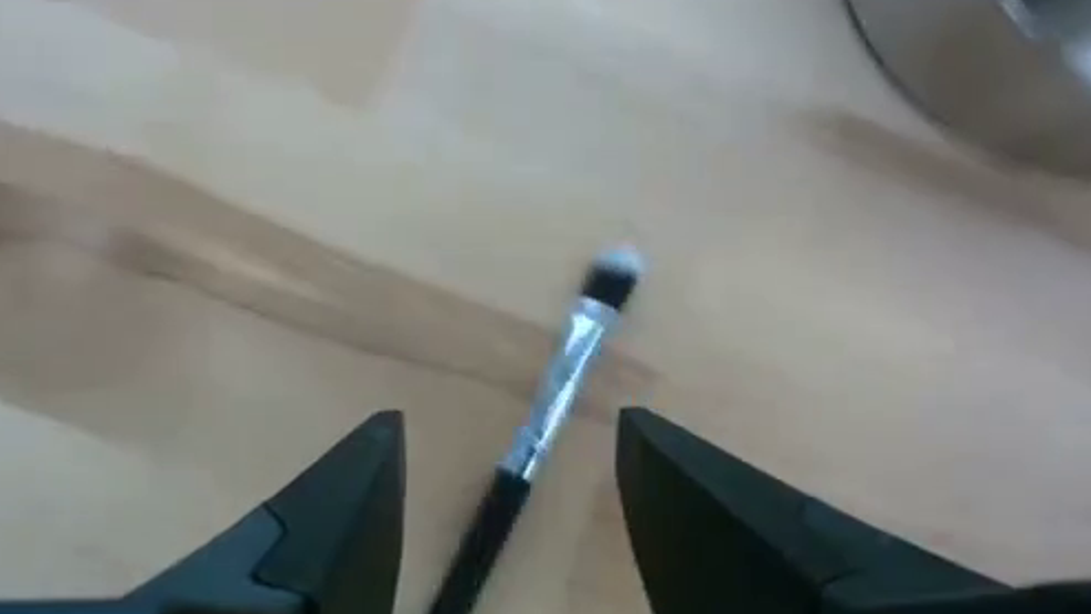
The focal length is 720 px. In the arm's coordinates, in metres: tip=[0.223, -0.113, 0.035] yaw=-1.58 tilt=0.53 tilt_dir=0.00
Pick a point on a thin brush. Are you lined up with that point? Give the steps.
Thin brush: pixel (553, 405)
Going straight down, the gripper lands at: (503, 446)
Offset right in the picture ≈ 0.012 m
Offset up in the picture ≈ 0.009 m
Picture right, in the arm's axes = (cos(yaw), sin(yaw)) = (cos(-1.58), sin(-1.58)) = (-0.009, -1.000)
Picture up, in the arm's axes = (-sin(yaw), cos(yaw)) = (1.000, -0.009)
Move = offset right · picture right + offset up · picture up = 0.012 · (-0.009, -1.000) + 0.009 · (1.000, -0.009) = (0.009, -0.012) m
Target = tip + move = (0.223, -0.113) + (0.009, -0.012) = (0.232, -0.125) m
Distance to move = √(0.009² + (-0.012)²) = 0.015 m
Lined up (within 0.02 m)? 0.015 < 0.02, so yes
